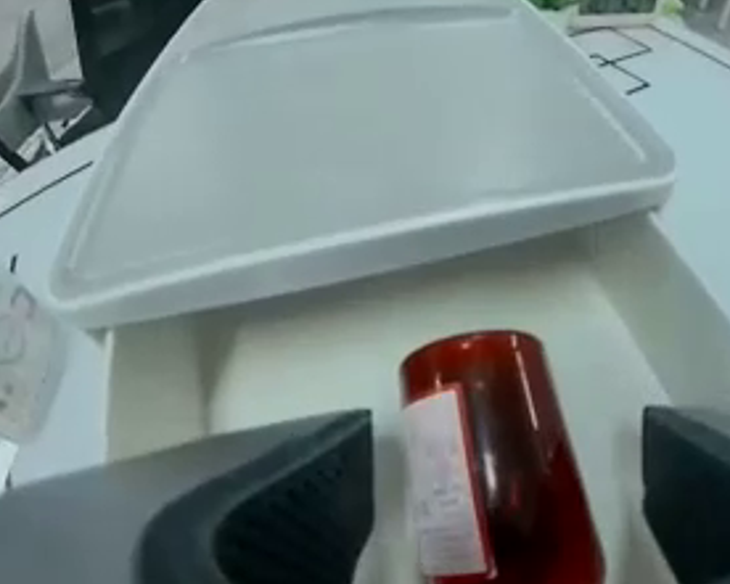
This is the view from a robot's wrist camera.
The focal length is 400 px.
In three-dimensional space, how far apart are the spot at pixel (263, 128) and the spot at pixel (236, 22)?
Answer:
Around 10.6 centimetres, point to point.
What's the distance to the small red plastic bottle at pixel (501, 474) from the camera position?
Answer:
The camera is 10.3 centimetres from the small red plastic bottle at pixel (501, 474).
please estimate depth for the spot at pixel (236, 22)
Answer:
Around 20.1 centimetres.
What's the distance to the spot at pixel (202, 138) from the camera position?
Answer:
14.3 centimetres.
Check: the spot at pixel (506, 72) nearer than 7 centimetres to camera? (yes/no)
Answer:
No
